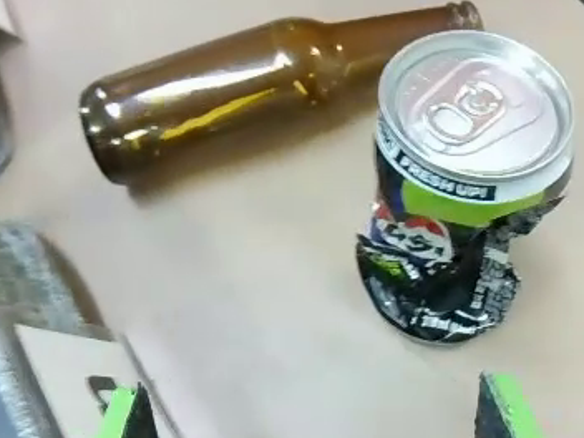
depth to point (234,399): 25.6 centimeters.
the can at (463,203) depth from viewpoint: 14.8 centimeters.
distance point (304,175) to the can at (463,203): 14.9 centimeters.
